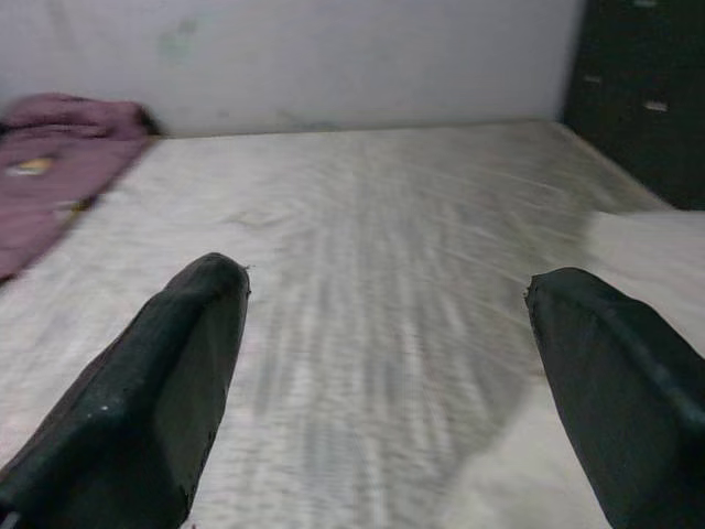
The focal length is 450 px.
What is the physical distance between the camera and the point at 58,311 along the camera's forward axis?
73.3 cm

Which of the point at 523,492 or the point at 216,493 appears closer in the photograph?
the point at 523,492

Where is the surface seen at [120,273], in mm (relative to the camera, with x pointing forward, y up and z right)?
(810, -27, -421)

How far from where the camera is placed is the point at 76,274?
0.814 metres

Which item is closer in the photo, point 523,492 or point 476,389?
point 523,492

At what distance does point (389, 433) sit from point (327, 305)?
0.801ft

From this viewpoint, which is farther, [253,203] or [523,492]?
[253,203]

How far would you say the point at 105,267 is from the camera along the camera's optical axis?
32.64 inches

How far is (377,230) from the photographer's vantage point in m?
0.885

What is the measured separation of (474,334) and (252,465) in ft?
1.135

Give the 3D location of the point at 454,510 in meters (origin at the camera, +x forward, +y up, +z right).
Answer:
(0.440, -0.249, 0.101)

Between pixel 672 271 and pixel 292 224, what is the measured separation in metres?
0.643

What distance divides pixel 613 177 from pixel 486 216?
1.169 ft

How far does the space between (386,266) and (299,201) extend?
1.011 feet

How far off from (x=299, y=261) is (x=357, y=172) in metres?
0.387

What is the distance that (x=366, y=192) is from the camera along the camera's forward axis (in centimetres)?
101.8

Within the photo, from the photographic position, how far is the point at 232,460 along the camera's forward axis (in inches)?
19.77

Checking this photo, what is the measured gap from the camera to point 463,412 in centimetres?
54.0

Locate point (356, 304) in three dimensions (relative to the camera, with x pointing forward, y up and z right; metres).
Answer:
(0.707, -0.072, 0.006)

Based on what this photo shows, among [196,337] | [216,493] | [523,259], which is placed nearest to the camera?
[196,337]

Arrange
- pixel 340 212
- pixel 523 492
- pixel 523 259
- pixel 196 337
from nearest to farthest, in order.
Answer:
pixel 196 337 < pixel 523 492 < pixel 523 259 < pixel 340 212

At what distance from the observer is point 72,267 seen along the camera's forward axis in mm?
835

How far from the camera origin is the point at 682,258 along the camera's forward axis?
528mm
